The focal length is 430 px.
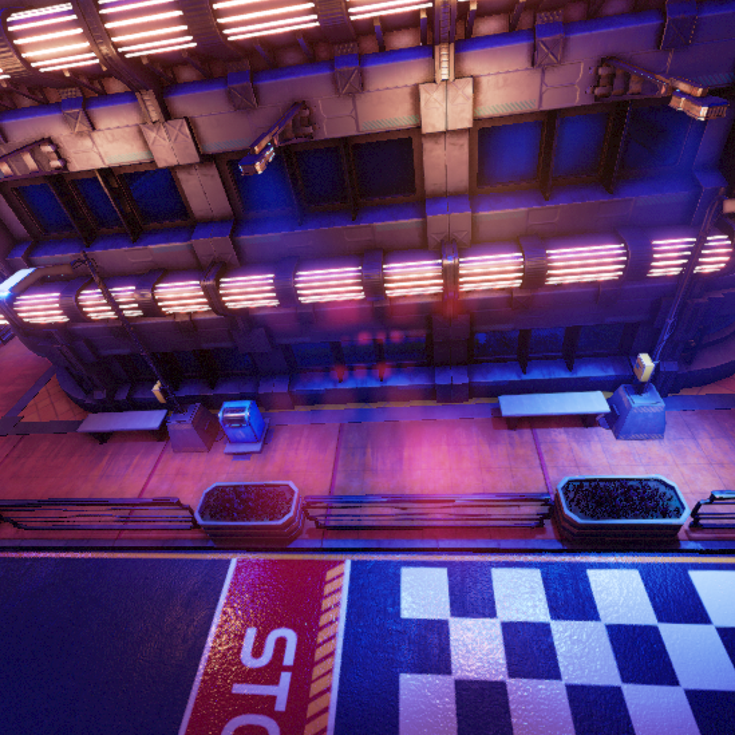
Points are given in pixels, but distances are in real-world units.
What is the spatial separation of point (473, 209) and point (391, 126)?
2250 mm

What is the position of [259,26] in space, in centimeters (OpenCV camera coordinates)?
(-155, -488, 595)

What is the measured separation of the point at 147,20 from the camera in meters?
5.95

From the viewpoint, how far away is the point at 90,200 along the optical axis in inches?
375

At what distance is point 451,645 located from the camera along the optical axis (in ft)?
26.1

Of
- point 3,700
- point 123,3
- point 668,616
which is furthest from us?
point 3,700

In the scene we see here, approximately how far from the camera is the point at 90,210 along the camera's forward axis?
968cm

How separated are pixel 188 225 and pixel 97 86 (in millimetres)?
2884

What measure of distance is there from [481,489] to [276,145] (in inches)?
319

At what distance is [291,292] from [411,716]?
7851 mm

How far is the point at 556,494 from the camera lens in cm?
898

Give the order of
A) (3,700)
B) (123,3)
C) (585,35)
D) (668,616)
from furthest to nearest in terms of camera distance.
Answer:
(3,700) → (668,616) → (585,35) → (123,3)

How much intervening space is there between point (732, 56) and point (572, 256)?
11.8 feet

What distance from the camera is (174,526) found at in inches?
403

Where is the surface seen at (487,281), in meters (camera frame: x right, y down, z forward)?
(2.40, -1.72, 8.44)

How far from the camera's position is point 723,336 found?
1090 centimetres

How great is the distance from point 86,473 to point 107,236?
21.4 feet

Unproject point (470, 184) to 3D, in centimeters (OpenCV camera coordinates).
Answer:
(208, -371, 848)

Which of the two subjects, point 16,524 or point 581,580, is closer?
point 581,580

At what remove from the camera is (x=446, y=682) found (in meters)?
7.59

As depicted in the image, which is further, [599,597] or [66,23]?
[599,597]

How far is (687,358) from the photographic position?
10826 mm

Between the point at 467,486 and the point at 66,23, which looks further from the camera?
the point at 467,486
